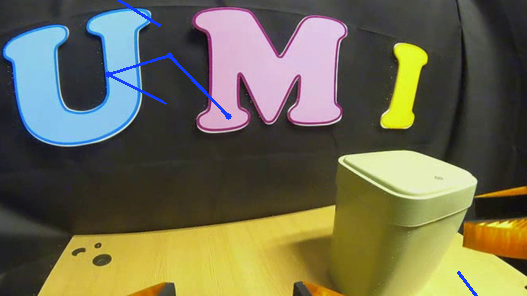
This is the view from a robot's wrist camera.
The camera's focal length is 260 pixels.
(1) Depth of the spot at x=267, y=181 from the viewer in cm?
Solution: Seen from the camera, the spot at x=267, y=181 lies at a depth of 64.0 cm.
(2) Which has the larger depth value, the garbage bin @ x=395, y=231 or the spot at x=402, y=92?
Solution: Of the pair the garbage bin @ x=395, y=231 and the spot at x=402, y=92, the one farther out is the spot at x=402, y=92.
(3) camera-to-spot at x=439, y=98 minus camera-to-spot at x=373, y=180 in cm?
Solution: The distance from the camera to the spot at x=439, y=98 minus the distance to the spot at x=373, y=180 comes out to 38.6 cm.
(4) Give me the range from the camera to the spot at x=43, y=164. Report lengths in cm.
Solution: The spot at x=43, y=164 sits 41.8 cm from the camera.
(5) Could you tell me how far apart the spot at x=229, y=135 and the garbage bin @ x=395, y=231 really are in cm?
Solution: Between the spot at x=229, y=135 and the garbage bin @ x=395, y=231, the distance is 40.1 cm.
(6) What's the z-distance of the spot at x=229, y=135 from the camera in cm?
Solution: In this image, the depth of the spot at x=229, y=135 is roughly 56.2 cm.
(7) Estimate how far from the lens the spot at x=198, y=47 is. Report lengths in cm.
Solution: The distance from the camera to the spot at x=198, y=47 is 47.3 cm.
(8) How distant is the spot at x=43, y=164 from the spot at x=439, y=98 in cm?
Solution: Straight-line distance, the spot at x=439, y=98 to the spot at x=43, y=164: 118.3 cm.
